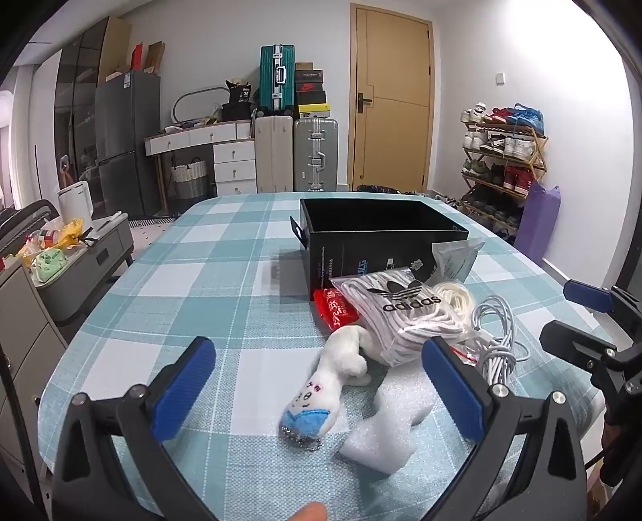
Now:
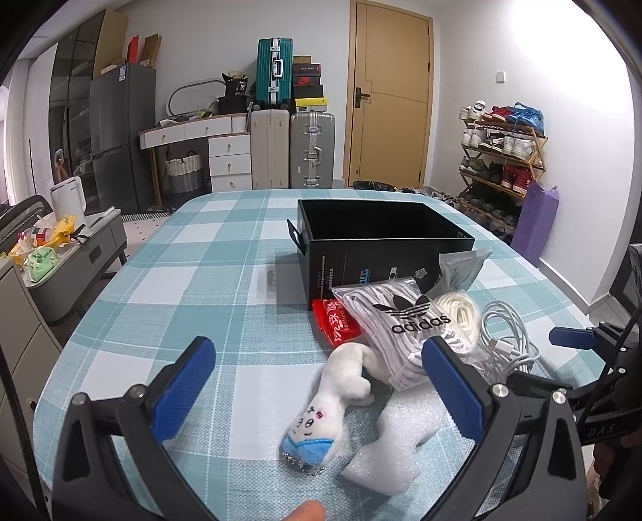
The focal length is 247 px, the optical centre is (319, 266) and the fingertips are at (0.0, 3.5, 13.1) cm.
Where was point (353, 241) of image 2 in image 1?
[350, 232]
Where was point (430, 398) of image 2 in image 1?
[424, 376]
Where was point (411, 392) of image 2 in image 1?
[405, 369]
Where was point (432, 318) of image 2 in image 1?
[423, 299]
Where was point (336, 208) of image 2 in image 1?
[336, 205]
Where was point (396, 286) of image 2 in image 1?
[391, 274]
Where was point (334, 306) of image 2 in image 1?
[333, 294]
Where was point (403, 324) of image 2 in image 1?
[395, 304]
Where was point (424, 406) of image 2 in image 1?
[418, 384]
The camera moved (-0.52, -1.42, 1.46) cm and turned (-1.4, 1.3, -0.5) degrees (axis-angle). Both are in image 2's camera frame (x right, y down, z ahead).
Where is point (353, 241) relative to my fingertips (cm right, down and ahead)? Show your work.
In image 1: (350, 232)
Lens distortion: small
With the camera's turn undone = (350, 232) rotated by (1.4, -1.3, 0.5) degrees = (345, 226)
Disparity in y = 226 - 241 = -15 px
Pixels from centre = 226 - 266 = -40 px
Depth = (focal length * move down - pixels from centre * move ahead) / disparity = (247 * (-1.42) - (-40) * 1.46) / (-15) = (-350.74 - (-58.4)) / (-15) = -292.34 / (-15) = 19.5 cm
Right of the camera = (x - centre x) * depth / focal length = (353 - 319) * 19.5 / 247 = 2.7 cm
Down from the camera = (y - centre y) * depth / focal length = (241 - 266) * 19.5 / 247 = -2.0 cm
Offset = (right, down, depth) - fingertips = (2.7, -2.0, 19.5) - (0.0, 3.5, 13.1) = (2.7, -5.5, 6.4) cm
Between the fingers? no
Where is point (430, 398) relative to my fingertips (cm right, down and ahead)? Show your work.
In image 1: (424, 376)
Lens distortion: too large to triangulate
Depth by eye ≈ 12.9 cm
Right of the camera ≈ 7.1 cm
Down from the camera ≈ 8.4 cm
Offset = (right, down, depth) - fingertips = (7.1, 8.4, 12.9) - (0.0, 3.5, 13.1) = (7.1, 4.9, -0.2) cm
Between the fingers? no
